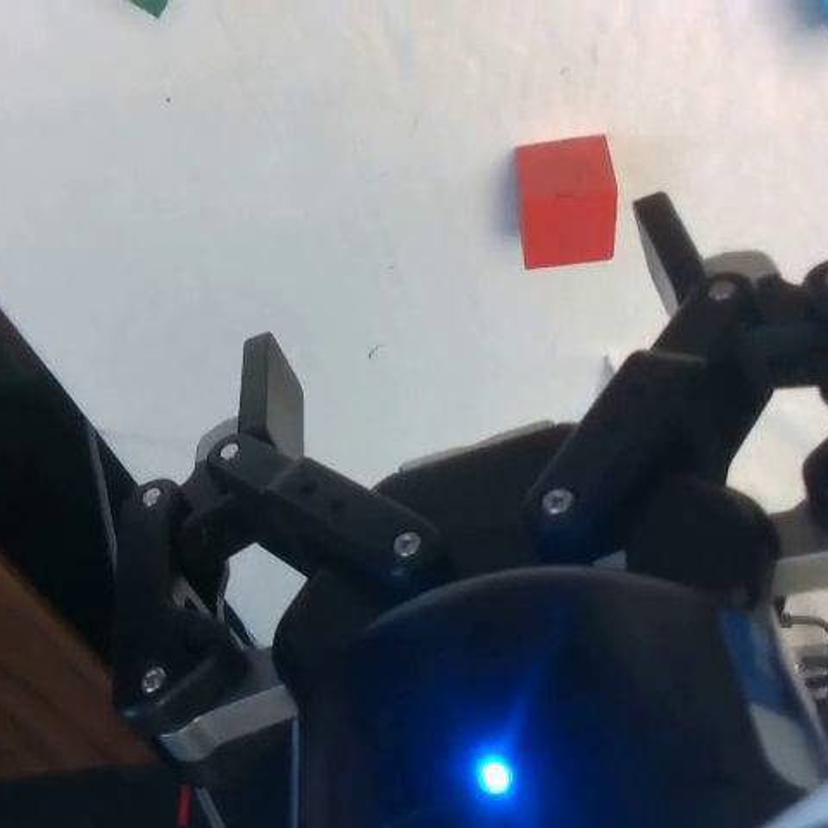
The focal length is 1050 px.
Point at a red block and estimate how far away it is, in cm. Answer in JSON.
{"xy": [564, 202], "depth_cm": 55.8}
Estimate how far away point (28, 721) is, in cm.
122.1
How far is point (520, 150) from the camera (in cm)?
59.0
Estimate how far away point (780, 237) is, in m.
0.63
